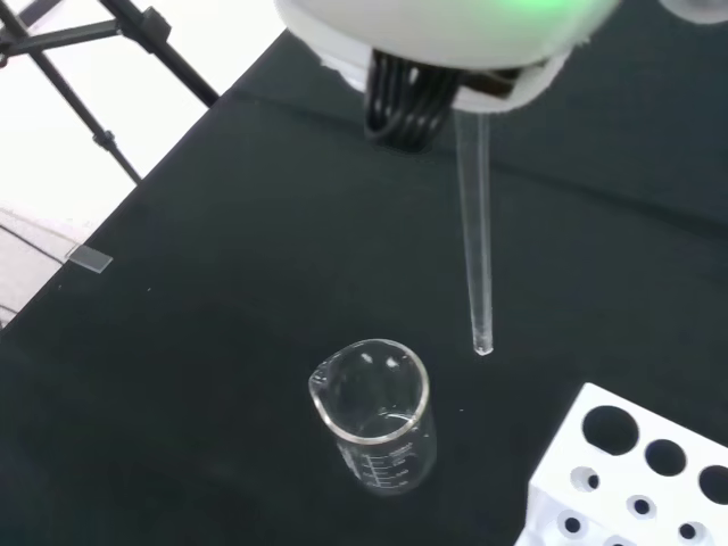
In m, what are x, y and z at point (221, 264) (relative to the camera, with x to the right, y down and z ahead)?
(-0.132, -0.008, 0.627)

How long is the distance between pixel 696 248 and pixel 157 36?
58.0cm

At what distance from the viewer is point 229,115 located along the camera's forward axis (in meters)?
0.75

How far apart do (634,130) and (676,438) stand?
0.35 metres

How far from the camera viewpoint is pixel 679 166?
0.61 meters

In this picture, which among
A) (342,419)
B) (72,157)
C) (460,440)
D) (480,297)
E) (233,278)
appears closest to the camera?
(342,419)

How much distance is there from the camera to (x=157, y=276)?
629mm

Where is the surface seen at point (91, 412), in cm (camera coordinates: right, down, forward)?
(-21.8, 11.0, 55.5)

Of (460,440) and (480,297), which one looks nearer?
(460,440)

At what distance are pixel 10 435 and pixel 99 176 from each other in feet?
4.35

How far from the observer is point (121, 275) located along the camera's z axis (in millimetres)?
636

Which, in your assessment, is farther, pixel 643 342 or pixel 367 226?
pixel 367 226

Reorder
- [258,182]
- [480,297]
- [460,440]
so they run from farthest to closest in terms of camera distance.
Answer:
[258,182]
[480,297]
[460,440]

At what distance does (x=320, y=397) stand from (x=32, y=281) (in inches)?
53.86

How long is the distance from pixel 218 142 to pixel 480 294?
336 mm

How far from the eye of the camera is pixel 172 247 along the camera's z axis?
2.127 feet

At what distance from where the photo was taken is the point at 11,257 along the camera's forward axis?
1.63 m

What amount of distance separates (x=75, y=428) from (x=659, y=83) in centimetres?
60.7

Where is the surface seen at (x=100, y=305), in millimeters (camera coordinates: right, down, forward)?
(-236, 28, 619)

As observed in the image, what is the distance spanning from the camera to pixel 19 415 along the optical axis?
56.3cm

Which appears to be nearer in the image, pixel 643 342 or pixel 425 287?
pixel 643 342

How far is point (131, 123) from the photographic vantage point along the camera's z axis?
1.76 meters

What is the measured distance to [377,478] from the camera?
451 millimetres
